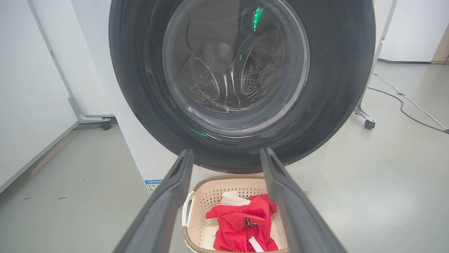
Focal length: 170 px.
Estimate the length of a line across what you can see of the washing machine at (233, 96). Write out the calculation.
Actual size ≈ 50.4 cm
Edge pixels: (112, 96), (360, 96)
Size in the image = 360 - 112 = 248 px
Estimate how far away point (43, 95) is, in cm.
79.2
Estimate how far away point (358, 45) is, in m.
0.266
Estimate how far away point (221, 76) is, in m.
0.428
